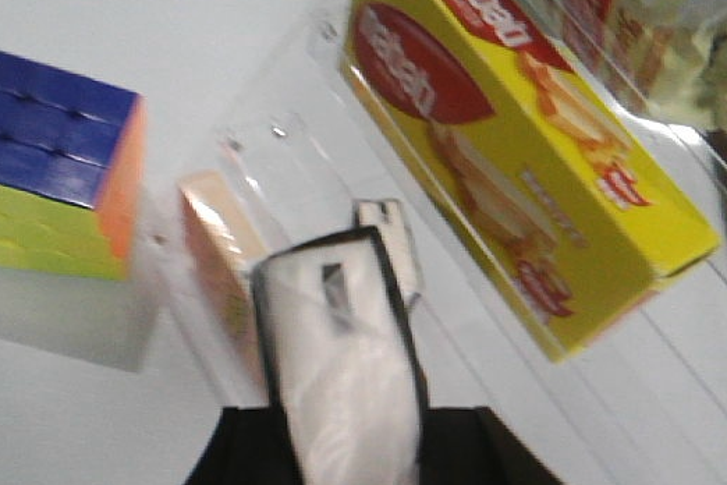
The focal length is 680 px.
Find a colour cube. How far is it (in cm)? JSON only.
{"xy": [36, 162], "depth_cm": 37.6}
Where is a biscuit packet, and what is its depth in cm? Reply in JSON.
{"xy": [669, 29], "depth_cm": 24.6}
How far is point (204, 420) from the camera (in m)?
0.422
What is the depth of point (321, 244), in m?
0.113
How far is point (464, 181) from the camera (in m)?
0.324
